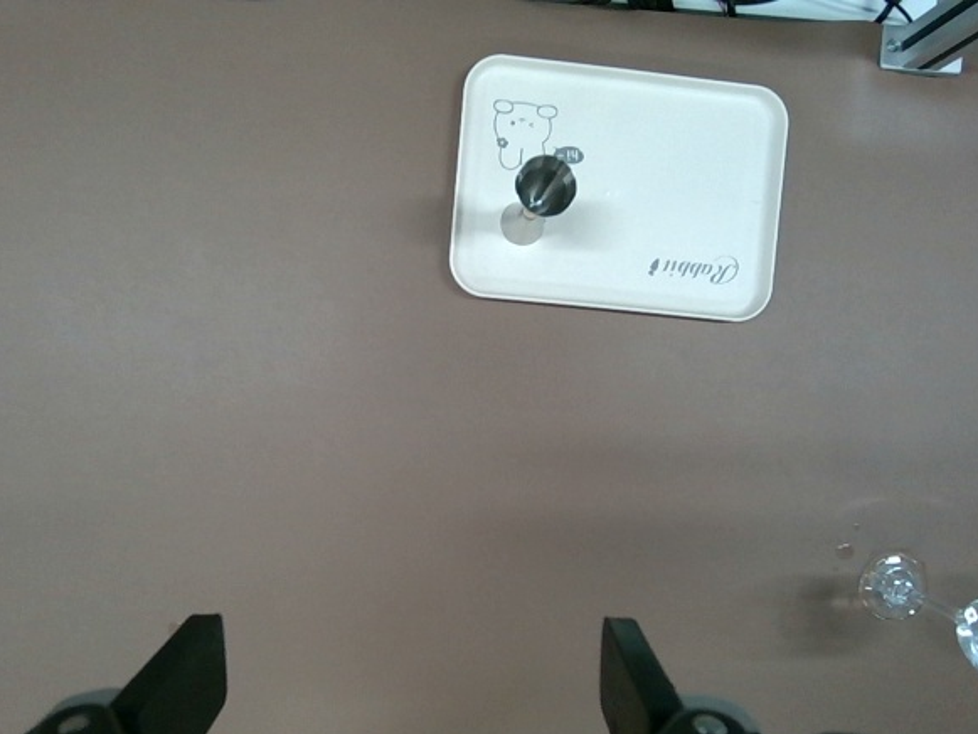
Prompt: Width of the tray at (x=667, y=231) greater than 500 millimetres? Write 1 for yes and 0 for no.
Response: 0

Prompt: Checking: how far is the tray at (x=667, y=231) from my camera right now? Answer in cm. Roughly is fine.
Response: 62 centimetres

